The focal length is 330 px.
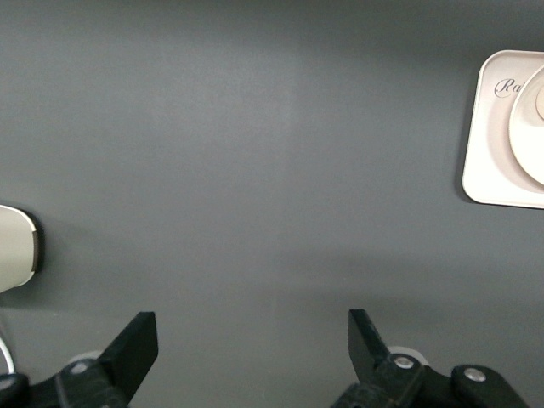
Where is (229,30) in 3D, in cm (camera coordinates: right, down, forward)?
(-6.9, -27.0, 49.9)

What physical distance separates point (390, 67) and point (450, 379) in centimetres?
48.4

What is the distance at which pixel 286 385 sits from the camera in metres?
0.563

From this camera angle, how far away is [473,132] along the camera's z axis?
1.612ft

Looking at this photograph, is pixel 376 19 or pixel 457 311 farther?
pixel 457 311

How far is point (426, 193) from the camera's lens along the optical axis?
1.672ft

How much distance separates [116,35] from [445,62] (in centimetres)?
50.4

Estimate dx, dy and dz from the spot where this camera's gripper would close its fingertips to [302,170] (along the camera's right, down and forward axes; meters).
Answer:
(0.053, -0.121, 0.353)

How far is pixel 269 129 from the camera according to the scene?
0.513 meters

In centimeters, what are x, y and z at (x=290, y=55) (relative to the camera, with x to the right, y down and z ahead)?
(2.4, -23.1, 49.8)

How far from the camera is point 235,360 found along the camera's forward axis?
0.563 m

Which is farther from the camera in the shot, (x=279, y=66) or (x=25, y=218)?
(x=25, y=218)

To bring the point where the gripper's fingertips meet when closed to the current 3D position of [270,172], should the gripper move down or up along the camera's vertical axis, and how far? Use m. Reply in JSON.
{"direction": "up", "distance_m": 0.117}

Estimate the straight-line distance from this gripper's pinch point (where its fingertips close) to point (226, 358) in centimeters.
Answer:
45.1

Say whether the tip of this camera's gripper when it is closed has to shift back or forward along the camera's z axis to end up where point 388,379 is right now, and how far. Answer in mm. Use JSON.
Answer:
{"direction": "back", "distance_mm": 67}

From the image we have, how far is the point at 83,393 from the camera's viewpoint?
93mm

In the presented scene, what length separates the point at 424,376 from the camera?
0.333 feet

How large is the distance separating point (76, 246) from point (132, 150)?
19.2 cm

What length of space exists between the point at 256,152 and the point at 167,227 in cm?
19.2

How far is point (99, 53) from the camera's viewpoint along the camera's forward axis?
0.514 meters

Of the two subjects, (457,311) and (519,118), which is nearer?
(519,118)

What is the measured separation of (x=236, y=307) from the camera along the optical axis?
551mm

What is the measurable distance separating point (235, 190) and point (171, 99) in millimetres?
174

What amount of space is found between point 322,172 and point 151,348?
408 mm

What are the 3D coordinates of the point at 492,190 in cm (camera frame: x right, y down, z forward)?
(33.4, -2.6, 50.0)
